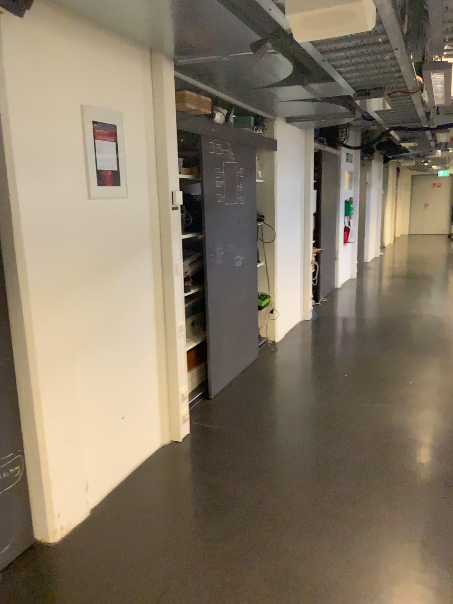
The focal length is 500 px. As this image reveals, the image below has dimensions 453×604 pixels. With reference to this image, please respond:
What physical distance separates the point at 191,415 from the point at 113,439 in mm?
979

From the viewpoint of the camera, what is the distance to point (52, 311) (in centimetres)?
214

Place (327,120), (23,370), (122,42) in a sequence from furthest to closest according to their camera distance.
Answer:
(327,120) → (122,42) → (23,370)

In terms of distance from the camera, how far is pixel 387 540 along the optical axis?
7.15ft

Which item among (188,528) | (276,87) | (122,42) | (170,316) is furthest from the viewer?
(276,87)

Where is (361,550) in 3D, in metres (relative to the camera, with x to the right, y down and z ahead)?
(0.56, 1.05, 2.13)

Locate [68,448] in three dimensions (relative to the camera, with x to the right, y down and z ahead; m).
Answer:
(-0.72, 0.67, 2.28)

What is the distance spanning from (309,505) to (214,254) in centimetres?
200

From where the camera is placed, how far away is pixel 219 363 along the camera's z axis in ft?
13.1

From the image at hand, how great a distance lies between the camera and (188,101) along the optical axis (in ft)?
12.5

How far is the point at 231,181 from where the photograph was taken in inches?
154

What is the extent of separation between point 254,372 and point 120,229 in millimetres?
2185

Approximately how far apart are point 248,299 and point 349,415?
52.5 inches

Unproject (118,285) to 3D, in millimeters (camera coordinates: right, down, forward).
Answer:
(-563, -76, 2596)

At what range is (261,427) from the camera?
3.30 m

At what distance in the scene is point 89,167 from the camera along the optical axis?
7.59ft

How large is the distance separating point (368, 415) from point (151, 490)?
1595 millimetres

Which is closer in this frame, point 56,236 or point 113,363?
point 56,236

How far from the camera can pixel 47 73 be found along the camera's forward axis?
2.03m

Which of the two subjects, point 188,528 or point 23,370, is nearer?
point 23,370

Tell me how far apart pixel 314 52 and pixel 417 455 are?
2.19 metres

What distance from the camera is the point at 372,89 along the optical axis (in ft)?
10.2
